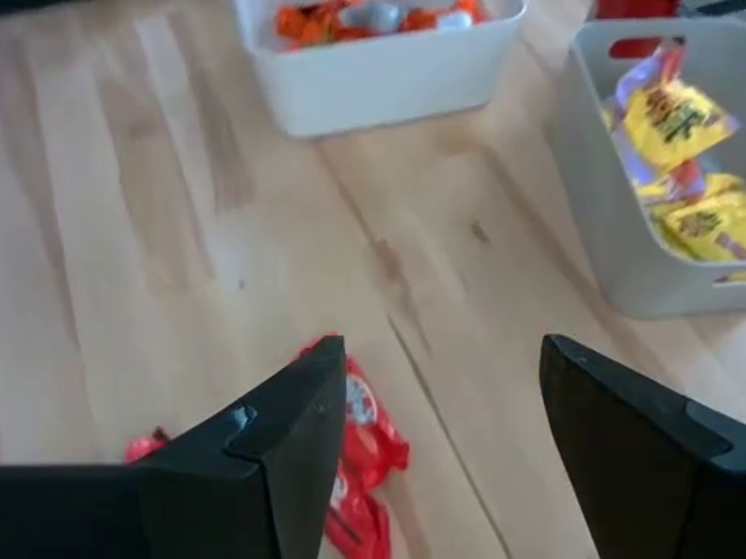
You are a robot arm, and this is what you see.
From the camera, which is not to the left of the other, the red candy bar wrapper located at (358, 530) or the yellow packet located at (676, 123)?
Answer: the yellow packet
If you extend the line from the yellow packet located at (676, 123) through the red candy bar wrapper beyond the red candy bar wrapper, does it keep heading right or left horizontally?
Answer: left
